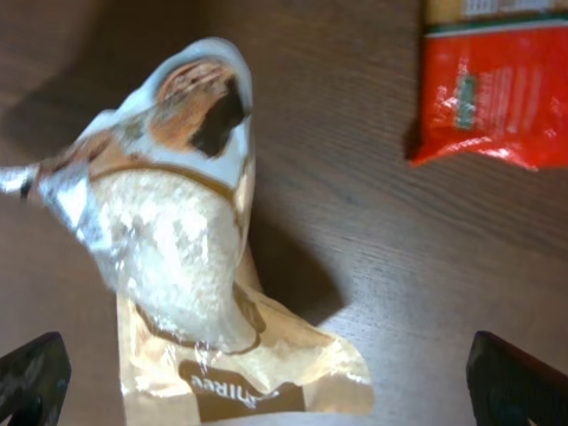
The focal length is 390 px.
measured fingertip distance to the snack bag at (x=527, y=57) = 161 mm.
